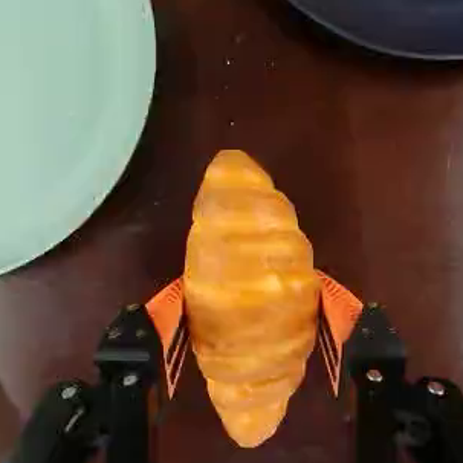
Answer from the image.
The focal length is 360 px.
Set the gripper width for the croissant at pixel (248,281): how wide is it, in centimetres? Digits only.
5.8

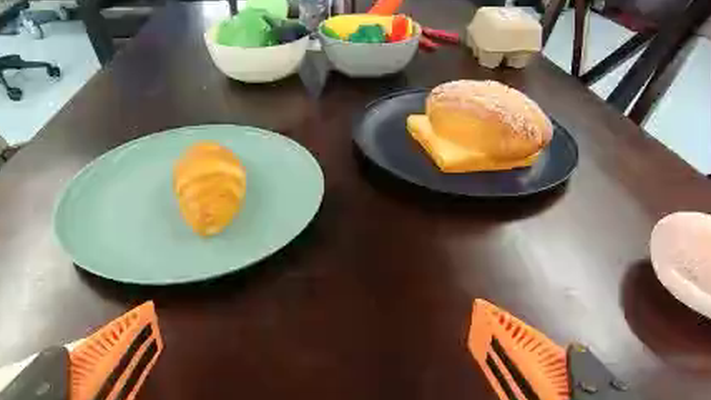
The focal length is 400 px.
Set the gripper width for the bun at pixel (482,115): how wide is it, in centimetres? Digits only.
6.6

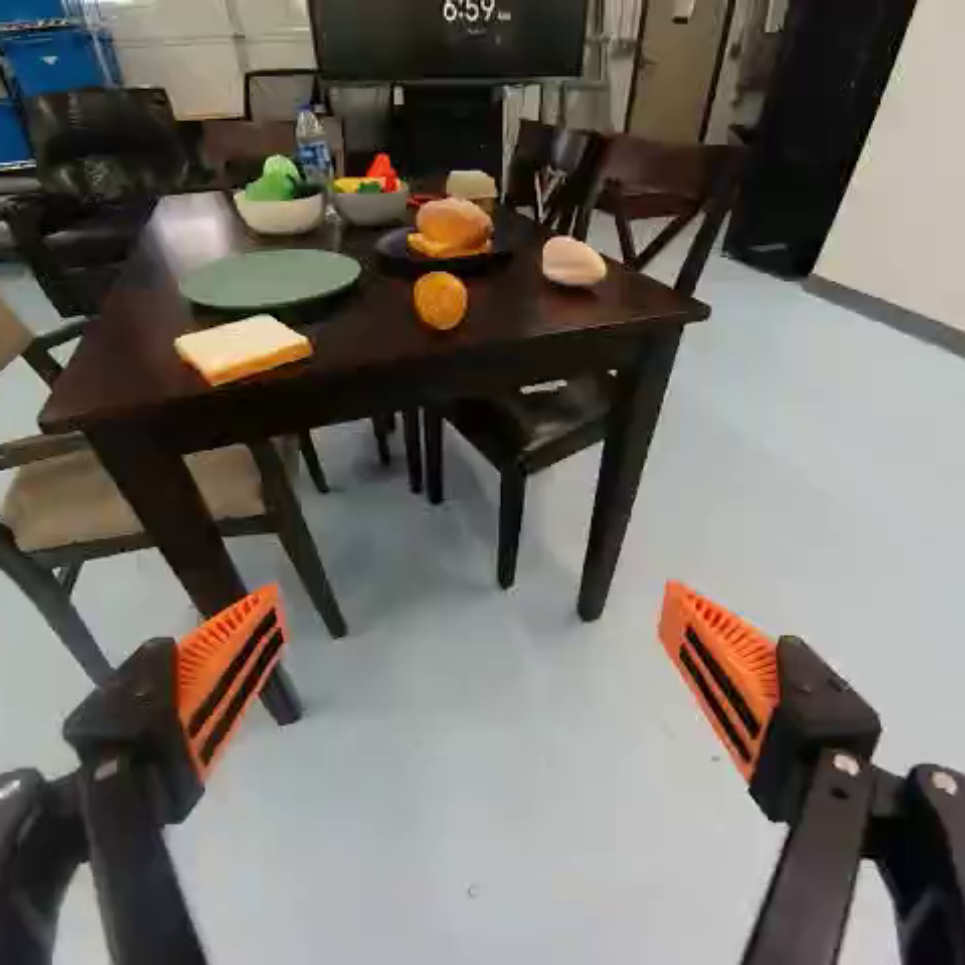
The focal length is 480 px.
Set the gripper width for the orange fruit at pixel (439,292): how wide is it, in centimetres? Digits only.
6.4

